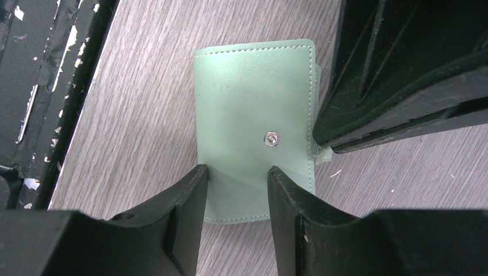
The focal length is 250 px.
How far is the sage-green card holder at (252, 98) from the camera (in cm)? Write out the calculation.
True size ≈ 10.5 cm
Edge pixels: (255, 42), (264, 219)
Size in the image = sqrt((264 - 255)^2 + (219 - 42)^2) = 177 px
Distance = focal length * true size / size in the image = 250 * 10.5 / 177 = 14.8 cm
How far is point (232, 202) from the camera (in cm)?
15.1
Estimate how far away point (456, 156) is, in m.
0.19
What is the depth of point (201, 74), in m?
0.14
